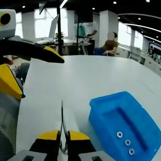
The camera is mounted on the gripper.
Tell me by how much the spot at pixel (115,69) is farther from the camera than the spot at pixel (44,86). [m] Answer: 0.229
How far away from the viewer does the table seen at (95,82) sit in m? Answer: 0.342
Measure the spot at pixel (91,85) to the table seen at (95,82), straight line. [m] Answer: 0.029
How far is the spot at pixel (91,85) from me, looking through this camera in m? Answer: 0.321
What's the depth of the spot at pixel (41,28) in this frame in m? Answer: 3.362
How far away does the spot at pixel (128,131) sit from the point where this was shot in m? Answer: 0.158
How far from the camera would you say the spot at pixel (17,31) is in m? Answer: 2.904
